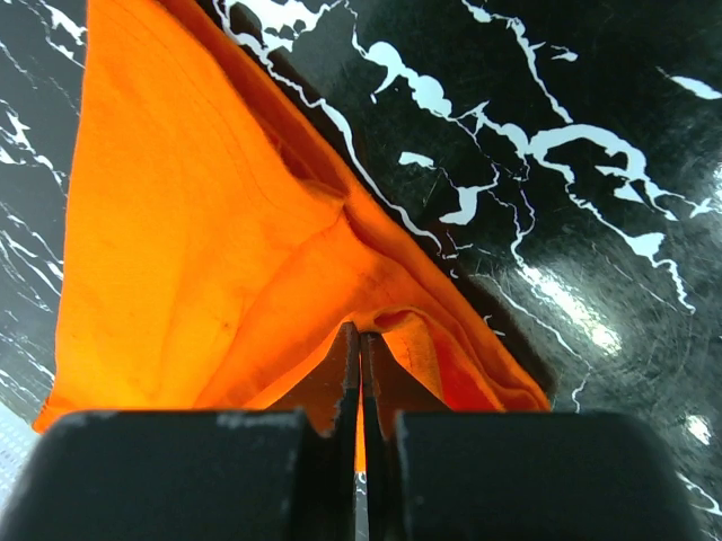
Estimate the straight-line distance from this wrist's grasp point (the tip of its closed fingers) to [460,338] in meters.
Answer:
0.04

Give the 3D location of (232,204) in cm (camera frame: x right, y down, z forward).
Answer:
(-5.2, -2.8, 17.4)

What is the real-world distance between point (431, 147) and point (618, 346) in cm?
8.5

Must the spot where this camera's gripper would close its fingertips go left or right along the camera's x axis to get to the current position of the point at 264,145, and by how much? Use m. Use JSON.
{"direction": "left", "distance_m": 0.033}

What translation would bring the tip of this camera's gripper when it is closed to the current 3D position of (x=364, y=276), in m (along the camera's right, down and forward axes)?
(0.002, -0.019, 0.015)

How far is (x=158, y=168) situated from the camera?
0.612 feet

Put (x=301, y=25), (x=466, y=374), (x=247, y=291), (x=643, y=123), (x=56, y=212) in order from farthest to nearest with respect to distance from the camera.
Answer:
(x=56, y=212) > (x=247, y=291) > (x=466, y=374) > (x=301, y=25) > (x=643, y=123)

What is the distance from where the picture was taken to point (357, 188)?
0.15 m

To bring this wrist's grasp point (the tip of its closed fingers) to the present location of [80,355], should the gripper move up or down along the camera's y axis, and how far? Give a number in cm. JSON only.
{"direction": "down", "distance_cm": 4.6}

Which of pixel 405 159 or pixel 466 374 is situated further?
pixel 466 374

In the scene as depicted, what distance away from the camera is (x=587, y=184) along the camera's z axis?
0.12 meters

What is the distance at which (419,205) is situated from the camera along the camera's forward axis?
0.14m

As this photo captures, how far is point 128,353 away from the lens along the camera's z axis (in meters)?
0.31

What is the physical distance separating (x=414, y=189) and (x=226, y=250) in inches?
3.60

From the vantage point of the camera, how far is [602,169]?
0.11 meters

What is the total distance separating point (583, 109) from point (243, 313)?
0.536ft

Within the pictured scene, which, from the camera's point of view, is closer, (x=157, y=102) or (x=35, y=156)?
(x=157, y=102)

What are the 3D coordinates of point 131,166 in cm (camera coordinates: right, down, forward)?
(-10.3, -4.8, 19.3)

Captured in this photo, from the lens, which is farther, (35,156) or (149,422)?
(35,156)

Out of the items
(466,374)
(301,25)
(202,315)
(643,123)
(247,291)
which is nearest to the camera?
(643,123)

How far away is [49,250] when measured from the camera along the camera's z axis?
0.961 ft

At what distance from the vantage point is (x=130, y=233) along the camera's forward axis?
0.22 meters

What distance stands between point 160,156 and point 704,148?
0.18 metres

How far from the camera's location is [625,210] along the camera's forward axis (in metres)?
0.12

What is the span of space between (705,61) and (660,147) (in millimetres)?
19

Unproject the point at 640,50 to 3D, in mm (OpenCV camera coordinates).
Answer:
(60, -49, 96)

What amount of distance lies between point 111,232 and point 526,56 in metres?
0.21
